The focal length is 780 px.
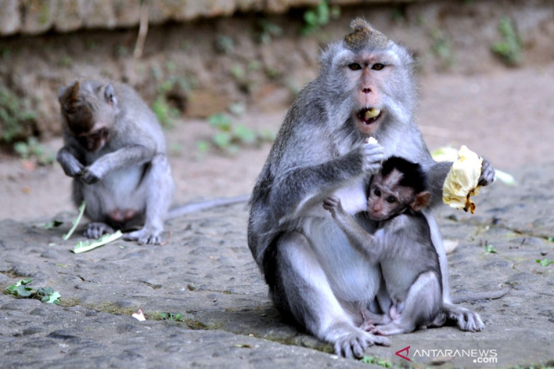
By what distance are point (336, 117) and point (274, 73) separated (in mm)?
8022

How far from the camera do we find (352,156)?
4477 millimetres

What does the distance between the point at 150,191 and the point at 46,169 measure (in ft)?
10.0

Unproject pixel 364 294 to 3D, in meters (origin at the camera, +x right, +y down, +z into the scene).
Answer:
(0.53, 0.67, 4.78)

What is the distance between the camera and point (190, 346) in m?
4.33

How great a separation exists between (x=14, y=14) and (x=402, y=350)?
7.07m

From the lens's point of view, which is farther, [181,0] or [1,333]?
[181,0]

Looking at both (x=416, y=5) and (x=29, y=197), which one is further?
(x=416, y=5)

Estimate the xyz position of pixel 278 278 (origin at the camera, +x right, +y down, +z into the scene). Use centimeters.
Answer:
(1, 55, 462)

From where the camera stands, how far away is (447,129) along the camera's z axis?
1249 centimetres

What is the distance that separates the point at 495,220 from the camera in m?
7.23

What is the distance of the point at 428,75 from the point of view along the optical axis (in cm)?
1421

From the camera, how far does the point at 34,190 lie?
10.1 meters

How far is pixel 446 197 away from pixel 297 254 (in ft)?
3.22

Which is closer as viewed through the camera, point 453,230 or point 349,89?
point 349,89

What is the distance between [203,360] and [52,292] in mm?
1762

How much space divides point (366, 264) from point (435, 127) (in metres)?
8.20

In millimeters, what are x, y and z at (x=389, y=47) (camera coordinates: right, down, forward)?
(712, -867, 4961)

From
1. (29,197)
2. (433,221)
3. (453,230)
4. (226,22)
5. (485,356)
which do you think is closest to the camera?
(485,356)

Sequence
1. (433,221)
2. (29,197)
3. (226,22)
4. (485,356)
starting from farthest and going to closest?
(226,22) > (29,197) > (433,221) > (485,356)

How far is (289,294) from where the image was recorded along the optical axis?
454 centimetres

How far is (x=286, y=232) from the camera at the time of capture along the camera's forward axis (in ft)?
15.3

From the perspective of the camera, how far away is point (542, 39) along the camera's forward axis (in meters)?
14.7
